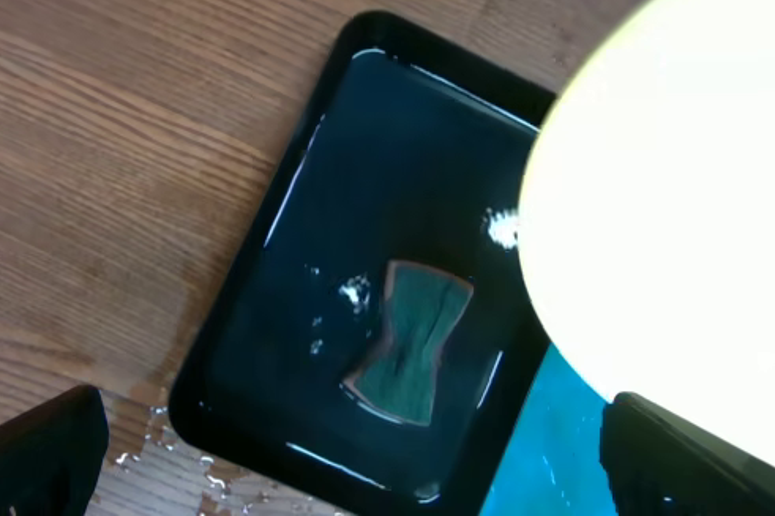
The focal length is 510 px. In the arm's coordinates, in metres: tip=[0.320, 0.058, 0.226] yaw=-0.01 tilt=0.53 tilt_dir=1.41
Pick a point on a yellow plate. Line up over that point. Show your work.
Yellow plate: at (717, 185)
Where the gripper would land: (320, 312)
Offset right in the picture ≈ 0.131 m
Offset up in the picture ≈ 0.056 m
Picture right, in the arm's axes = (cos(yaw), sin(yaw)) = (cos(-0.01), sin(-0.01)) = (1.000, -0.010)
Picture up, in the arm's axes = (-sin(yaw), cos(yaw)) = (0.010, 1.000)
Move = offset right × picture right + offset up × picture up = 0.131 × (1.000, -0.010) + 0.056 × (0.010, 1.000) = (0.132, 0.055) m
New position = tip + move = (0.320, 0.058) + (0.132, 0.055) = (0.452, 0.113) m
Distance to move = √(0.132² + 0.055²) = 0.143 m
Lined up already (within 0.02 m)? 0.143 ≥ 0.02, so no
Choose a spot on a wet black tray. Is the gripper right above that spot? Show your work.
Wet black tray: at (307, 216)
Where the gripper would land: (320, 312)
Offset right in the picture ≈ -0.010 m
Offset up in the picture ≈ 0.059 m
Picture right, in the arm's axes = (cos(yaw), sin(yaw)) = (cos(-0.01), sin(-0.01)) = (1.000, -0.010)
Picture up, in the arm's axes = (-sin(yaw), cos(yaw)) = (0.010, 1.000)
Move = offset right × picture right + offset up × picture up = -0.010 × (1.000, -0.010) + 0.059 × (0.010, 1.000) = (-0.009, 0.059) m
New position = tip + move = (0.320, 0.058) + (-0.009, 0.059) = (0.311, 0.117) m
Distance to move = √((-0.009)² + 0.059²) = 0.060 m
Lined up (within 0.02 m)? 0.060 ≥ 0.02, so no
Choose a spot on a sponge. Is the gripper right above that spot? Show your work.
Sponge: at (404, 362)
Where the gripper would land: (320, 312)
Offset right in the picture ≈ 0.049 m
Offset up in the picture ≈ -0.028 m
Picture right, in the arm's axes = (cos(yaw), sin(yaw)) = (cos(-0.01), sin(-0.01)) = (1.000, -0.010)
Picture up, in the arm's axes = (-sin(yaw), cos(yaw)) = (0.010, 1.000)
Move = offset right × picture right + offset up × picture up = 0.049 × (1.000, -0.010) + (-0.028) × (0.010, 1.000) = (0.049, -0.028) m
New position = tip + move = (0.320, 0.058) + (0.049, -0.028) = (0.369, 0.030) m
Distance to move = √(0.049² + (-0.028)²) = 0.056 m
Lined up (within 0.02 m)? 0.056 ≥ 0.02, so no
